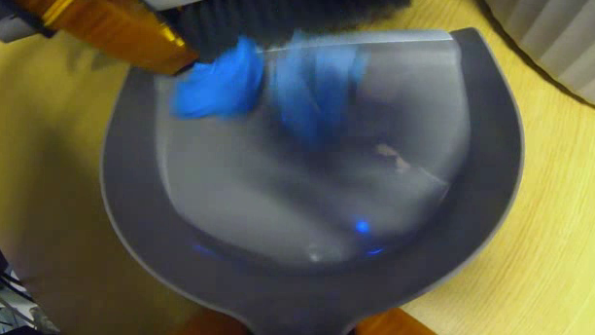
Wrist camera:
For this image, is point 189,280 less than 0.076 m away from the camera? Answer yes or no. No
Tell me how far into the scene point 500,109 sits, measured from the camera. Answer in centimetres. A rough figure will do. Somewhere near 12 cm.
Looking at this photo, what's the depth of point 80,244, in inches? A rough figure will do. 7 in from the camera.
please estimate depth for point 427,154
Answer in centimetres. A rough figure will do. 14 cm or so.
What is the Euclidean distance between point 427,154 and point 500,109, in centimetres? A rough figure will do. ~4 cm
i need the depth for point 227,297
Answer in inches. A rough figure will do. 4 in from the camera.
